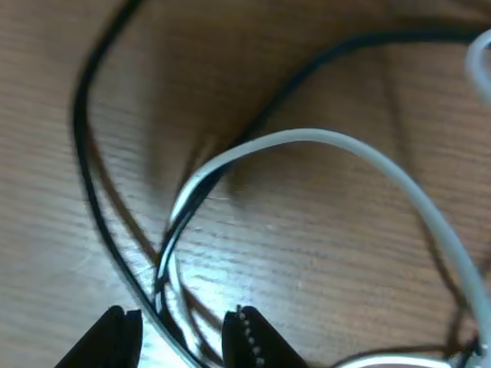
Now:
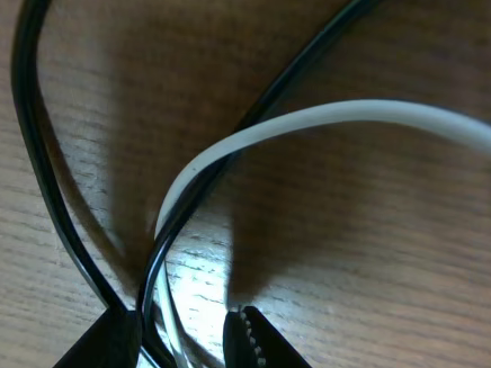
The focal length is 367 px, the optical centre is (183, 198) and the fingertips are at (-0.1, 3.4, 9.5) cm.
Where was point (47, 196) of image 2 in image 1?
[90, 200]
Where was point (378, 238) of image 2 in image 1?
[332, 228]
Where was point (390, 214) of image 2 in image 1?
[337, 211]
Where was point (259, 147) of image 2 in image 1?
[244, 163]
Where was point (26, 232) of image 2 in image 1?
[72, 228]
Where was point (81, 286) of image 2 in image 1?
[110, 271]
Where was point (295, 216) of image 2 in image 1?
[271, 213]
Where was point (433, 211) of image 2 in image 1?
[367, 208]
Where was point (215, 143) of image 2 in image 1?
[212, 160]
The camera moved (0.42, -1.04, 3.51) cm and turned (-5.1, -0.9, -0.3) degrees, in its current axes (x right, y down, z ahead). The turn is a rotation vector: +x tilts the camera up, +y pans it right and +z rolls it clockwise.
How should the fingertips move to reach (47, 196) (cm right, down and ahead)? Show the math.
Match in image 1: (90, 200)
Lens distortion: small
Corrected for the turn = (90, 200) rotated by (5.1, 0.9, 0.3) degrees = (96, 167)
Disparity in x = 96 − 47 = 49 px
Pixels from centre = 96 − 183 = -87 px
Depth = (focal length × move right − pixels from centre × move ahead) ÷ disparity = (367 × 0.42 − (-87) × 3.51) ÷ 49 = (154.14 − (-305.37)) ÷ 49 = 459.51 ÷ 49 = 9.4 cm
Right of the camera = (x − centre x) × depth ÷ focal length = (47 − 183) × 9.4 ÷ 367 = -3.5 cm
Down from the camera = (y − centre y) × depth ÷ focal length = (196 − 198) × 9.4 ÷ 367 = -0.1 cm
Offset = (right, down, depth) − fingertips = (-3.5, -0.1, 9.4) − (-0.1, 3.4, 9.5) = (-3.4, -3.5, -0.1) cm
Between the fingers? no
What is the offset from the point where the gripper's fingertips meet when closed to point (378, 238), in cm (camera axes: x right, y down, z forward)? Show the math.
Match in image 1: (332, 228)
Lens distortion: small
Corrected for the turn = (332, 228) rotated by (5.1, 0.9, 0.3) degrees = (338, 196)
Disparity in y = 196 − 238 = -42 px
Pixels from centre = 196 − 198 = -2 px
Depth = (focal length × move down − pixels from centre × move ahead) ÷ disparity = (367 × (-1.04) − (-2) × 3.51) ÷ (-42) = (-381.68 − (-7.02)) ÷ (-42) = -374.66 ÷ (-42) = 8.9 cm
Right of the camera = (x − centre x) × depth ÷ focal length = (378 − 183) × 8.9 ÷ 367 = 4.7 cm
Down from the camera = (y − centre y) × depth ÷ focal length = (238 − 198) × 8.9 ÷ 367 = 1.0 cm
Offset = (right, down, depth) − fingertips = (4.7, 1.0, 8.9) − (-0.1, 3.4, 9.5) = (4.8, -2.4, -0.6) cm
Between the fingers? no
